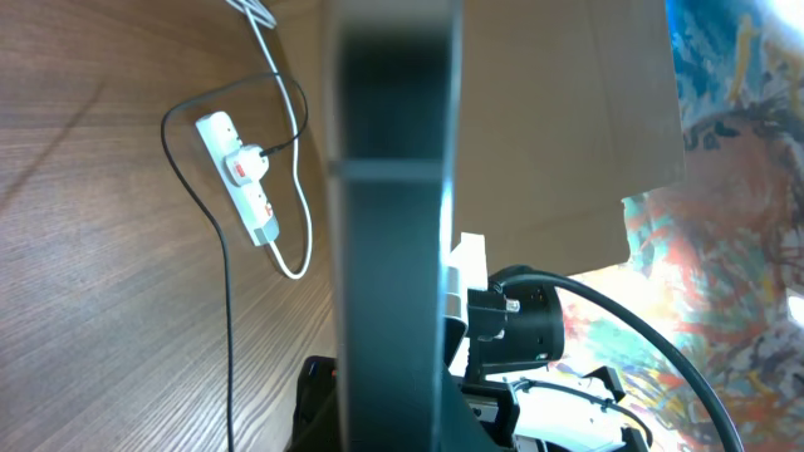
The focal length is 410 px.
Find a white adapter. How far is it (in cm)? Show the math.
Position in the image: (241, 165)
Edge pixels: (216, 112), (277, 236)
Span in the image = √((277 − 216)² + (236 − 112)²) = 138 px
Actual span ≈ 20.6 cm
Distance from the camera = focal length × actual span ÷ span in the image = 410 × 20.6 ÷ 138 = 61.2 cm
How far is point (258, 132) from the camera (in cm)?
71.5
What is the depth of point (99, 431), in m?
0.341
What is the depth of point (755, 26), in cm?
207.5
